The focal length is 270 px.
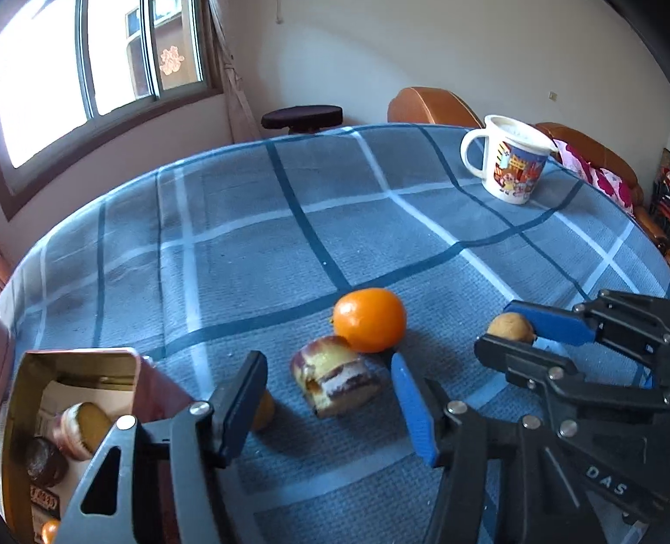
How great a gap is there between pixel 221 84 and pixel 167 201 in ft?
6.857

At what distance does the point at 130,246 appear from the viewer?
194mm

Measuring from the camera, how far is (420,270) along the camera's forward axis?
189 millimetres

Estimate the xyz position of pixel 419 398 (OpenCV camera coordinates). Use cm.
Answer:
(2.9, 4.2, 7.9)

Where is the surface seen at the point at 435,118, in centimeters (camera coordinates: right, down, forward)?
(43.9, -67.7, 96.5)

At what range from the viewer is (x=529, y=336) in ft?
0.343

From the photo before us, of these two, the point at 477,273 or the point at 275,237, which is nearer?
the point at 477,273

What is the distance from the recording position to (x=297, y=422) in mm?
114

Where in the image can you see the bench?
(305, 118)

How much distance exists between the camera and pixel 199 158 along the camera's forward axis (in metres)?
0.241

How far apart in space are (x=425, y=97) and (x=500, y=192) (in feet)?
3.487

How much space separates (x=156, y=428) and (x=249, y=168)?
246mm

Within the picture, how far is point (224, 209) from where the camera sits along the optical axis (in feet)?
0.740

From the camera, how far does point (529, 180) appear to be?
0.814 feet

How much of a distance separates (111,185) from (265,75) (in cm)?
163.5

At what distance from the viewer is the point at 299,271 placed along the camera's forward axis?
193 millimetres

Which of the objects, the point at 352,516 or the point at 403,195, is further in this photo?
the point at 403,195

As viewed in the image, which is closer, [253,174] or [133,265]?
[133,265]
